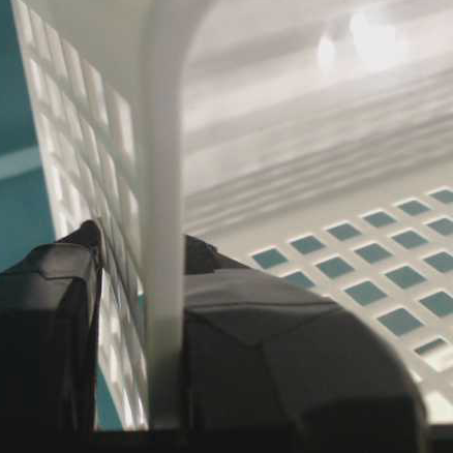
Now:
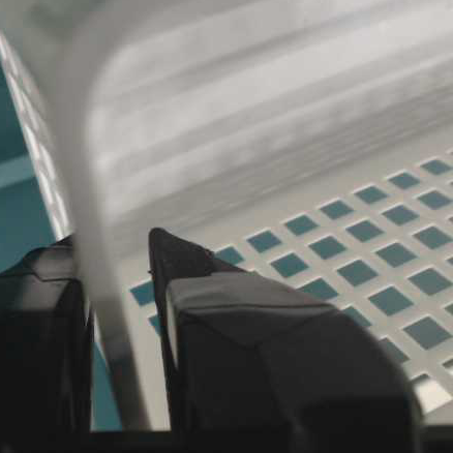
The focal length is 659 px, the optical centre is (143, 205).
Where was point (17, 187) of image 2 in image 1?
[17, 179]
